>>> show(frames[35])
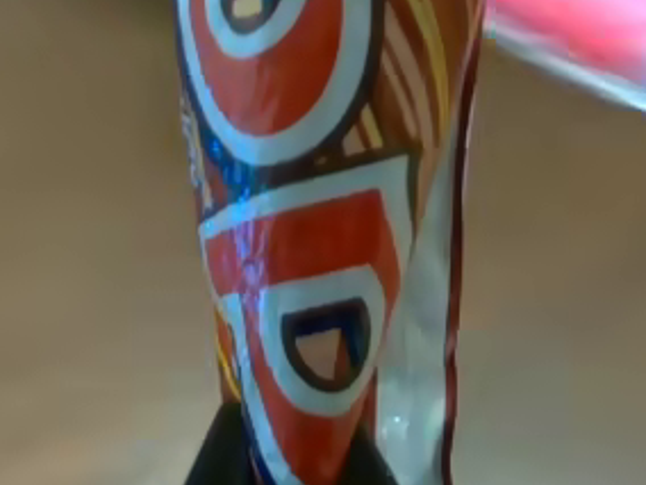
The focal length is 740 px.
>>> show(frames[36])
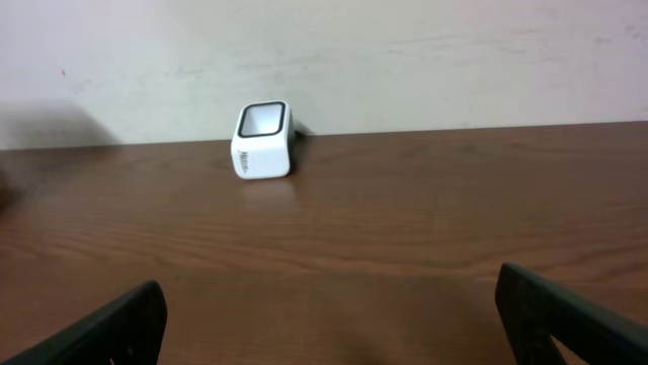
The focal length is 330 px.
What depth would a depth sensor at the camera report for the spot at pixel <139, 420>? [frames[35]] about 23.3 cm
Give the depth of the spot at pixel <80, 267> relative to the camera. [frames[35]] about 23.0 cm
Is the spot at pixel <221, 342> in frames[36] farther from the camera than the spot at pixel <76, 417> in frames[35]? yes
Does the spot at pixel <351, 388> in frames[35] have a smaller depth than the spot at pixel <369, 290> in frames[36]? yes
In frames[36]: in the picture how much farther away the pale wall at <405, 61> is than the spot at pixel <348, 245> about 17.5 cm
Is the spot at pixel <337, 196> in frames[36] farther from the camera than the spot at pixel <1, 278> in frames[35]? yes
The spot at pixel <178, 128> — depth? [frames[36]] about 69.2 cm
